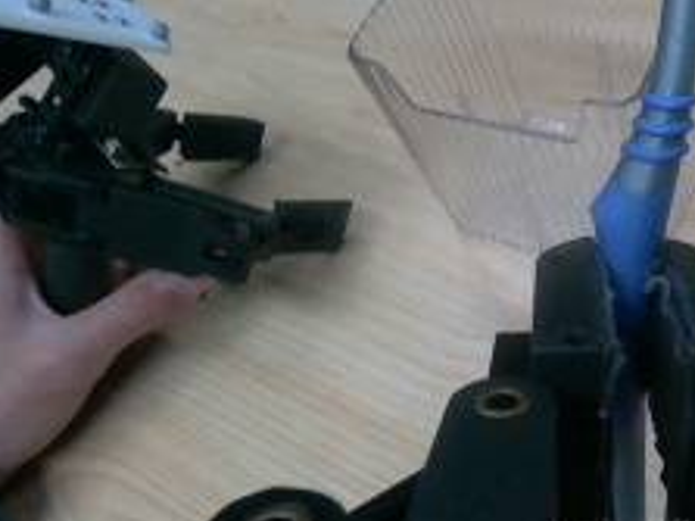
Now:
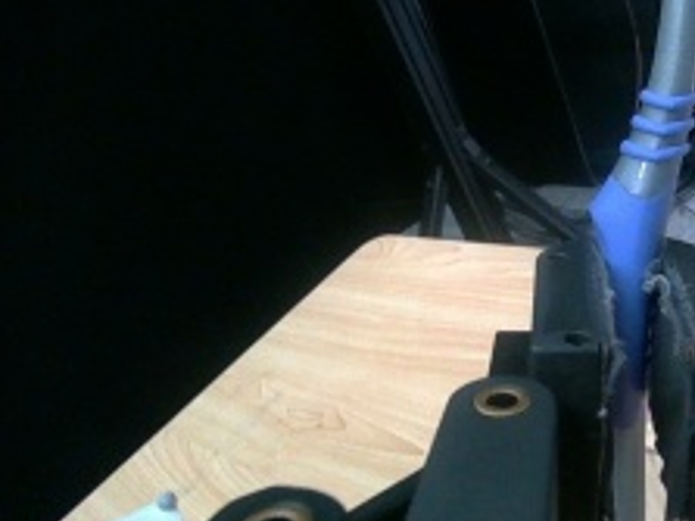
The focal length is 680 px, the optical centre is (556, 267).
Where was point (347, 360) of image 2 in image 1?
out of view
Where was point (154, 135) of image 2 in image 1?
out of view
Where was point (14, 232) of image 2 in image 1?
out of view
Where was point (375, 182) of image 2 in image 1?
out of view
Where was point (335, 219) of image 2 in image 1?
out of view
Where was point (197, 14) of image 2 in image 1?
out of view
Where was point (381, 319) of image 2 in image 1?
out of view
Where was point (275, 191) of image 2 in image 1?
out of view
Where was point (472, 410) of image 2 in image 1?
on the gripper
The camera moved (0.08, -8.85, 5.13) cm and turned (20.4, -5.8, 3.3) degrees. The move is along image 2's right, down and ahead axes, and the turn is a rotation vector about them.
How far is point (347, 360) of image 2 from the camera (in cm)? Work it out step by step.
Match in image 1: out of view, so can't triangulate
Estimated depth ≈ 49.6 cm
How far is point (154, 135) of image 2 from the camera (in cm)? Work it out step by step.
Match in image 1: out of view, so can't triangulate
Estimated depth ≈ 99.9 cm
